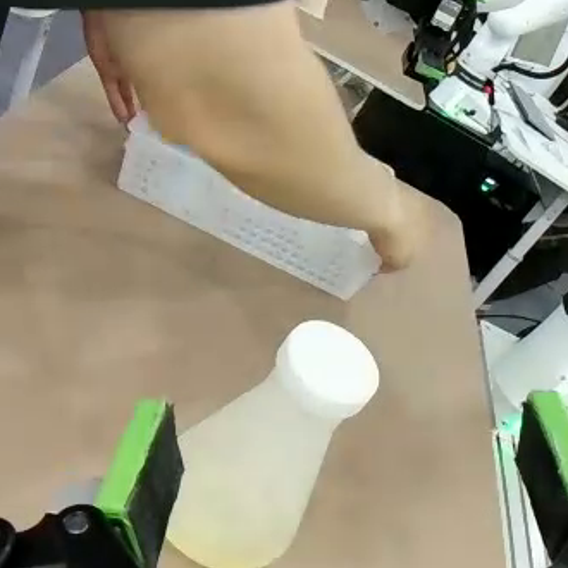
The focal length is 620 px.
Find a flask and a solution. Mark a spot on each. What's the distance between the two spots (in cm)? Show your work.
Flask: pixel (255, 474), depth ≈ 31.3 cm
Solution: pixel (217, 541), depth ≈ 33.8 cm
Gap in the image plane ≈ 6.3 cm
Depth gap = 33.8 - 31.3 = 2.5 cm
Straight-line distance = √(gap in the image plane² + depth gap²) = √(6.3² + 2.5²) = 6.8 cm
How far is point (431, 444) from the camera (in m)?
0.546
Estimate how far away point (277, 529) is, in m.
0.337
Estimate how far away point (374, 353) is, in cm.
60.7
